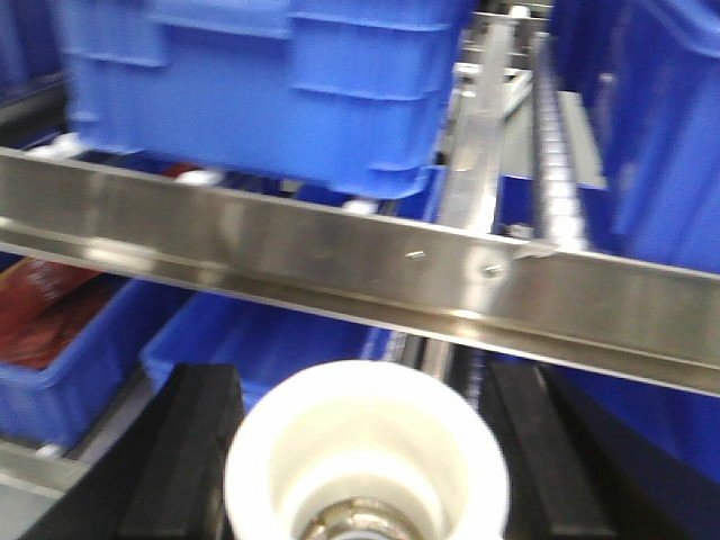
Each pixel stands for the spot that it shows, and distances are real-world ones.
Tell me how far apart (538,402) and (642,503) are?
26 mm

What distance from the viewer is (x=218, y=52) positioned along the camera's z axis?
427 millimetres

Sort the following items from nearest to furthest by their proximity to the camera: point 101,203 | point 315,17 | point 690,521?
point 690,521
point 315,17
point 101,203

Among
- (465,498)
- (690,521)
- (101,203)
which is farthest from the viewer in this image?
(101,203)

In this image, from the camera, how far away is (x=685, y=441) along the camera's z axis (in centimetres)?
79.2

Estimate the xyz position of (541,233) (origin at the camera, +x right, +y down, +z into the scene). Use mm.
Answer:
(147, -15, 457)

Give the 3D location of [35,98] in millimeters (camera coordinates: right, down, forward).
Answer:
(-357, -168, 616)

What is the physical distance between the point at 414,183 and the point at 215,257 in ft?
0.590

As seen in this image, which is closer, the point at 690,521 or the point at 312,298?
the point at 690,521

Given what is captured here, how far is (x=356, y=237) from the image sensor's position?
42.0 cm

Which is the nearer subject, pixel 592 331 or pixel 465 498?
pixel 465 498

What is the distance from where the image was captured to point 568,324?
1.344 ft

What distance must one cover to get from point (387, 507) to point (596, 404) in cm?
4.3

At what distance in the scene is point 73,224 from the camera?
1.563ft

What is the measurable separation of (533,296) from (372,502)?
0.322 metres

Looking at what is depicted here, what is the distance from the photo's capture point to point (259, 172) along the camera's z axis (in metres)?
0.426

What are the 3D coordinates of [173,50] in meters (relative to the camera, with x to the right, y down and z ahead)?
(-0.143, -0.154, 0.428)

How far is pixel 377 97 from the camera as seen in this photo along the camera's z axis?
43.3cm

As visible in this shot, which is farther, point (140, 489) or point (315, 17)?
point (315, 17)

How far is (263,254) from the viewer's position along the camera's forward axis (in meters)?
0.445

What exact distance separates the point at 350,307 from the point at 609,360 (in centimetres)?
19.7

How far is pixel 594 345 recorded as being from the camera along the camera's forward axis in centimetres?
41.5

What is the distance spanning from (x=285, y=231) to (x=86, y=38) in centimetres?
23.0
